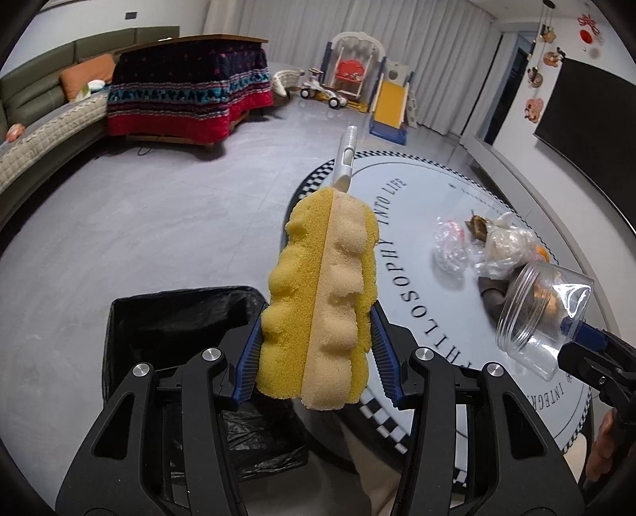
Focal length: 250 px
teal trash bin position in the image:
no teal trash bin in this image
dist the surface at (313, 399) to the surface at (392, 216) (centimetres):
33.6
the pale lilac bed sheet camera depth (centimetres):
not in the image
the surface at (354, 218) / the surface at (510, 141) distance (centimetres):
280.8
